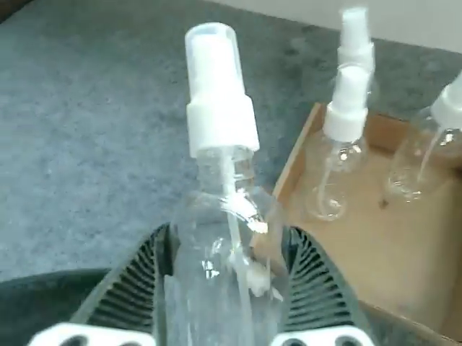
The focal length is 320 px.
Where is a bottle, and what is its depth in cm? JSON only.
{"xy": [336, 151], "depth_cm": 21.2}
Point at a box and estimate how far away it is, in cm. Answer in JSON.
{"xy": [395, 251], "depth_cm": 26.2}
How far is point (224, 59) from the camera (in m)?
0.11
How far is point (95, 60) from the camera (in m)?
0.45
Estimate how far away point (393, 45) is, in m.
0.38
